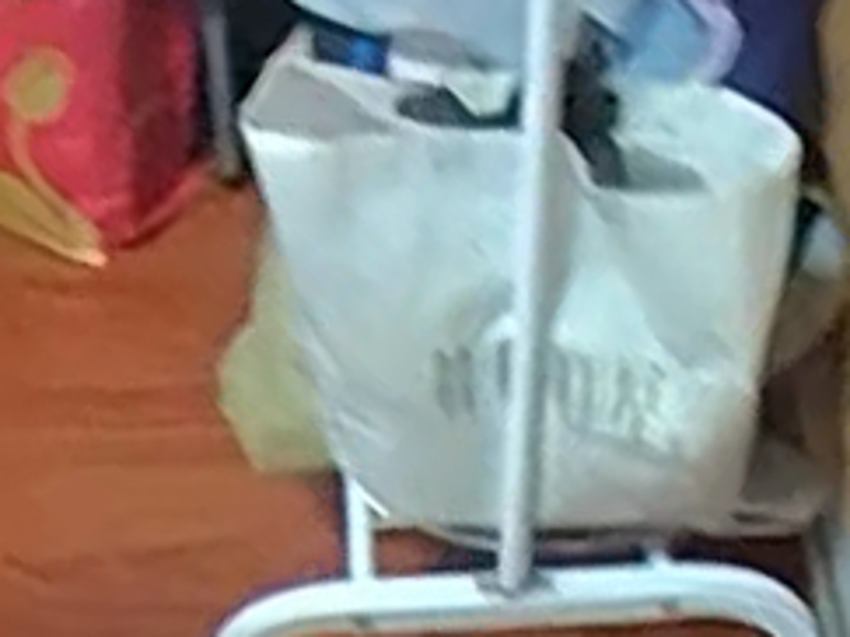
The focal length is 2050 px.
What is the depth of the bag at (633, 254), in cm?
121.9
